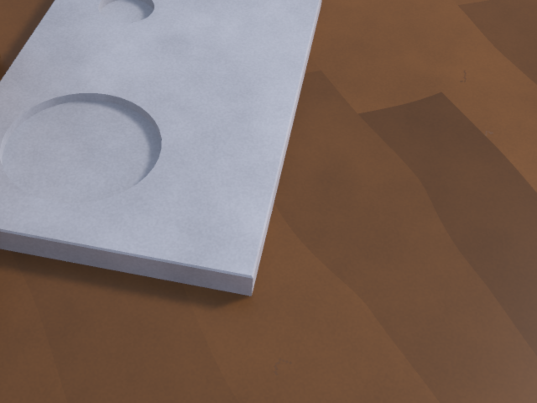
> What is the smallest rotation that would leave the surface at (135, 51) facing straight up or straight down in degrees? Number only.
0
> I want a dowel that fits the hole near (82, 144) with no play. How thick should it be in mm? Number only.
49
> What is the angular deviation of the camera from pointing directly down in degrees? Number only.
42
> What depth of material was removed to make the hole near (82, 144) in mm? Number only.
3
